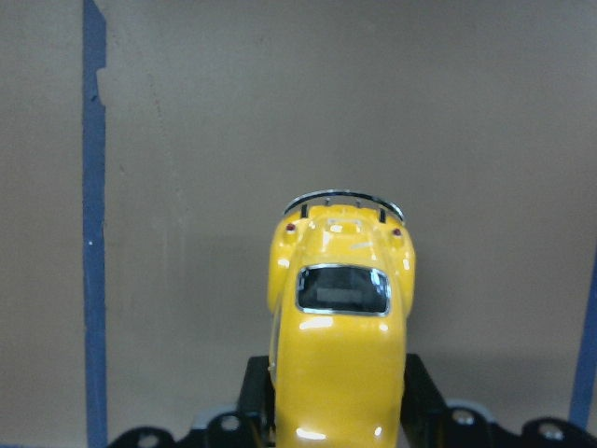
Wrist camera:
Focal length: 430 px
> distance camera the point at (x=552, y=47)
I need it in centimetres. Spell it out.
Eighteen centimetres.
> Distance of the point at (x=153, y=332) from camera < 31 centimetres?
Yep.
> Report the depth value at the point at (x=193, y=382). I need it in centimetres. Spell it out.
Twenty-one centimetres.
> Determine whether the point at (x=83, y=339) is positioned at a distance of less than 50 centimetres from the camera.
Yep.
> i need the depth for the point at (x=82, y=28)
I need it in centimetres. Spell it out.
Nineteen centimetres.
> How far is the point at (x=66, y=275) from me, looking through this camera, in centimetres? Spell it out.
Twenty centimetres.
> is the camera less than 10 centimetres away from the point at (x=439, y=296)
Nope.
